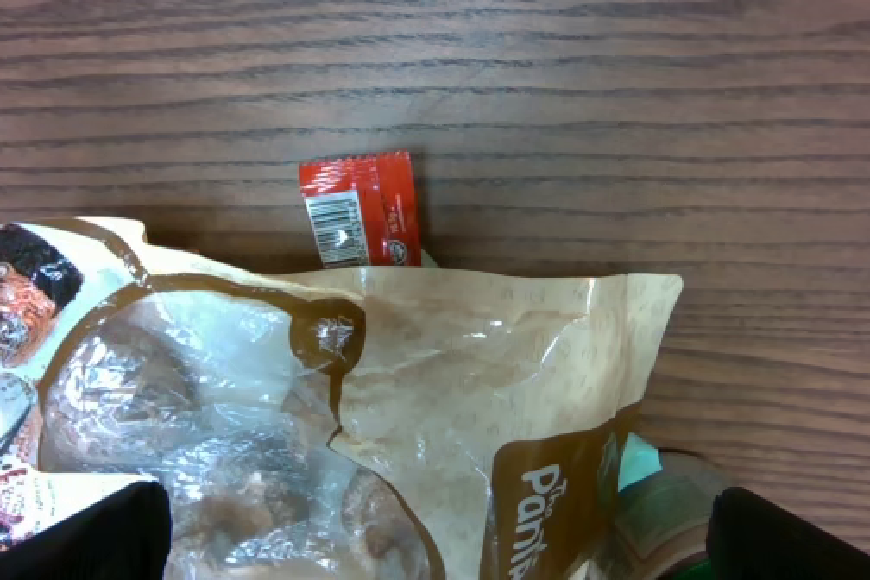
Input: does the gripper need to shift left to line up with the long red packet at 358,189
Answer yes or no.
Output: yes
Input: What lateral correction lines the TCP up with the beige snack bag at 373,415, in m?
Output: 0.020 to the left
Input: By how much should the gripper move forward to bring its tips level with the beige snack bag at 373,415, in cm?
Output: 5.6
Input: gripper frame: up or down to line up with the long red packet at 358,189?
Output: up
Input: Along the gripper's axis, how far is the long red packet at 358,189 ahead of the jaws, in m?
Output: 0.094
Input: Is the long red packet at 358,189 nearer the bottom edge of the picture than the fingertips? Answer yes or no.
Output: no
